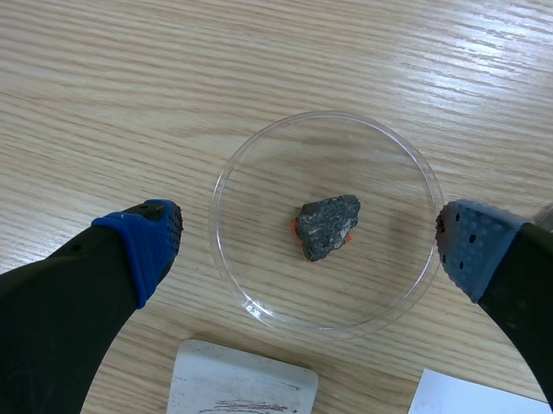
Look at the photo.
What's the distance from my viewpoint to the worktop @ x=130, y=103?
~14.5 centimeters
How much distance lies between the worktop @ x=130, y=103 and the dish @ x=251, y=277, point to point?
~9.2 centimeters
Distance of the dish @ x=251, y=277 from the lens?
~15.1 centimeters
camera to the spot at x=283, y=129 distance pls
~13.9 centimeters
how far away is the spot at x=130, y=38 from the camera in this shot
~14.1 centimeters
Estimate the distance that separates the spot at x=425, y=130 and the spot at x=411, y=31.
~3.8 centimeters
